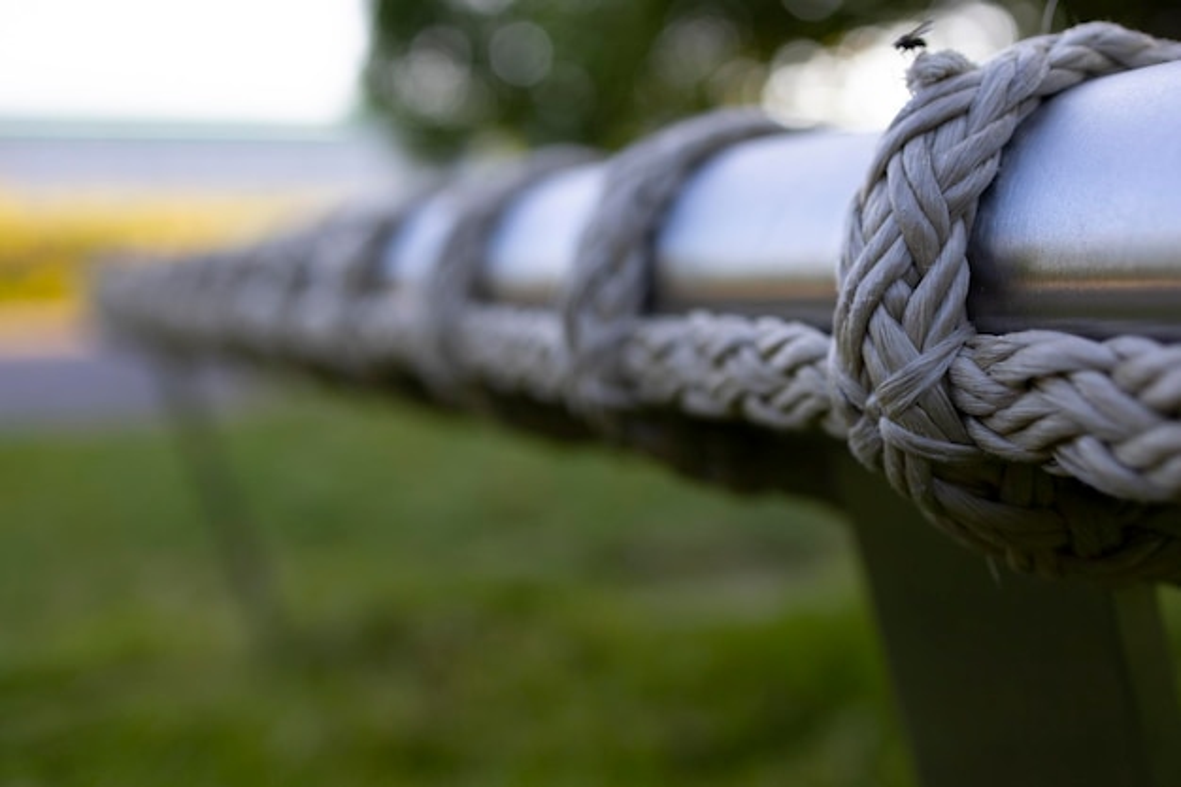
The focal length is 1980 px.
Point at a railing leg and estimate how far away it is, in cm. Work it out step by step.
Location: (219, 501)
Opposite edges: (163, 357), (276, 644)
Size in pixels = √((276 − 163)² + (644 − 357)²) = 308 px
Real size ≈ 34.0 cm
Depth = focal length × real size / size in pixels = 1980 × 34.0 / 308 = 218.6 cm
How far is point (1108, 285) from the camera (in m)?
0.750
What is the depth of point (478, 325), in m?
1.029
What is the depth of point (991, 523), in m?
0.781
